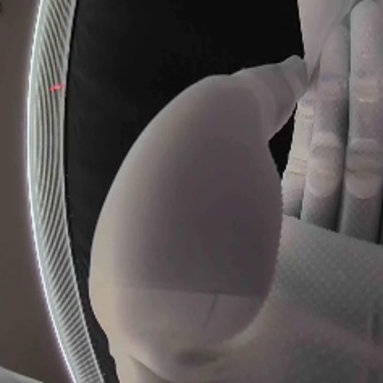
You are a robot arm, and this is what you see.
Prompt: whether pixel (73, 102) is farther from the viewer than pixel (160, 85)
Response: yes

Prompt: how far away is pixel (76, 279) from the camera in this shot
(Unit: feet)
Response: 5.0 feet

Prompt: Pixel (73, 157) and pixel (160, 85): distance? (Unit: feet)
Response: 2.7 feet

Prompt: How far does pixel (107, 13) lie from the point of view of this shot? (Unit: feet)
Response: 3.0 feet

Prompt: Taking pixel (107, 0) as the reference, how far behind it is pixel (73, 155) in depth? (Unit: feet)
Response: 1.3 feet

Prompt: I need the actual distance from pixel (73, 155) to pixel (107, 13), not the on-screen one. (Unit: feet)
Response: 2.3 feet

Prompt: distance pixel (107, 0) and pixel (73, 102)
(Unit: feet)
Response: 1.7 feet

